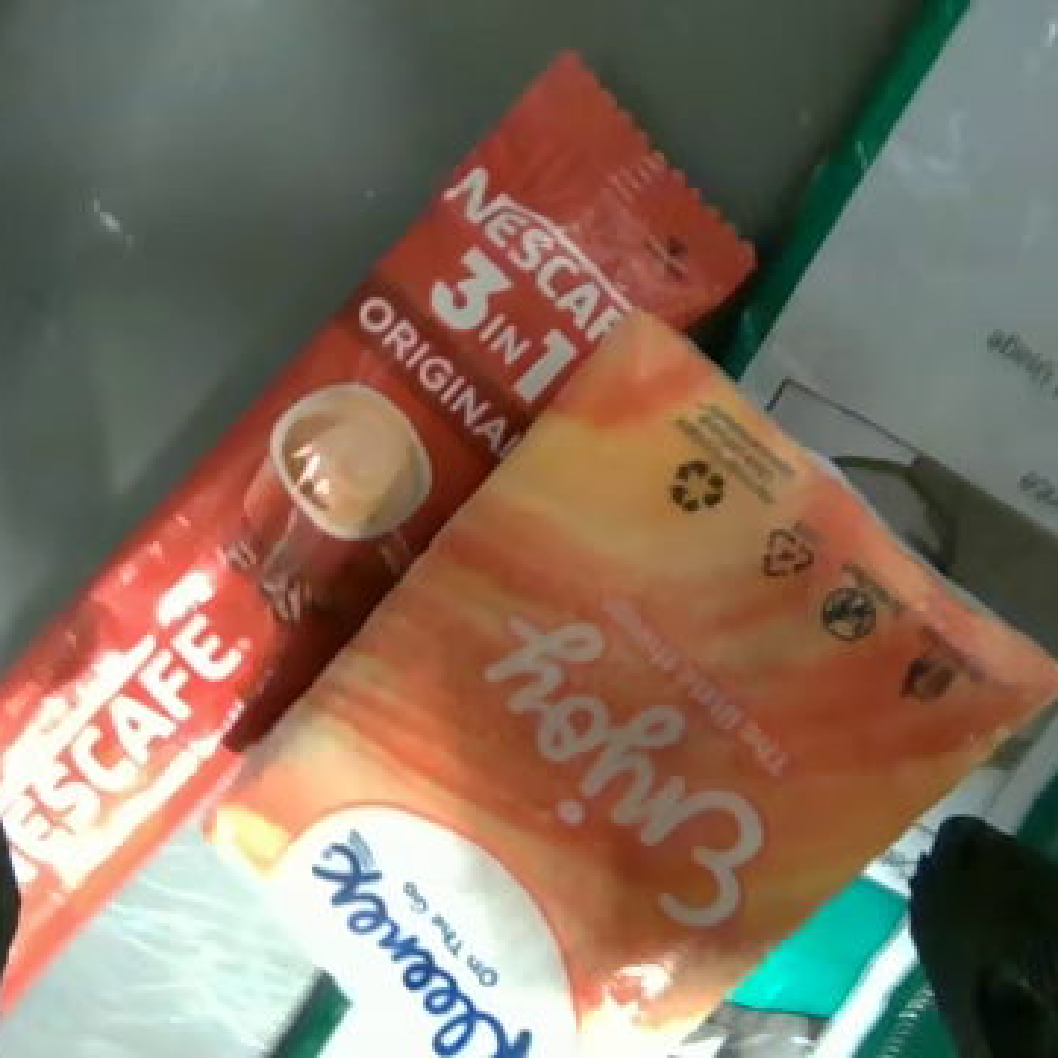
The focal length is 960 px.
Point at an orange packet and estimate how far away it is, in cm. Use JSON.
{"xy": [665, 692], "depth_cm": 9.5}
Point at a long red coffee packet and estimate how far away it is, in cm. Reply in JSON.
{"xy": [565, 236], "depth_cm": 10.8}
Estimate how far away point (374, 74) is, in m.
0.109
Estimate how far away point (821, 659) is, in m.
0.093
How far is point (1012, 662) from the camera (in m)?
0.091
